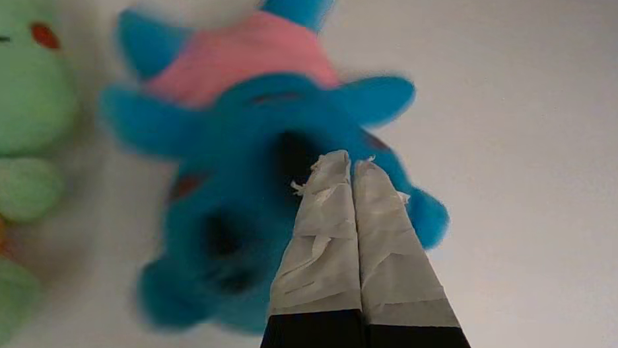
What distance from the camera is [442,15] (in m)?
0.37

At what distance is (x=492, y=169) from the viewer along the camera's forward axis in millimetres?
306

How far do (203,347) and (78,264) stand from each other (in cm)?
7.5

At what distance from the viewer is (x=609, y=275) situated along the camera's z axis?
0.29 meters

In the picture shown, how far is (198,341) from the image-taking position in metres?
0.21

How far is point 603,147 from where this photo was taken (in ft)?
1.14

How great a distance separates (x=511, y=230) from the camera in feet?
0.95

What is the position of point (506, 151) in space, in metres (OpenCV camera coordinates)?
(0.147, -0.016, 0.318)

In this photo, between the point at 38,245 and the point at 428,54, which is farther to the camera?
the point at 428,54

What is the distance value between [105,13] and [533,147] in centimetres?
31.7

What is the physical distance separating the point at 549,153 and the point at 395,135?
130mm

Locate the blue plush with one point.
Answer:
(252, 140)

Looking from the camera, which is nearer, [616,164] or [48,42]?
[48,42]

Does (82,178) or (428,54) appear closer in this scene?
(82,178)

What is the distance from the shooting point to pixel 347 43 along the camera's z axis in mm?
323

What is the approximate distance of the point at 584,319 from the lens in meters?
0.27

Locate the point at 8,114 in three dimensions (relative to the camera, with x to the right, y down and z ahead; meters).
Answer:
(-0.123, -0.024, 0.174)

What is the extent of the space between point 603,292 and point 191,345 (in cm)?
27.0
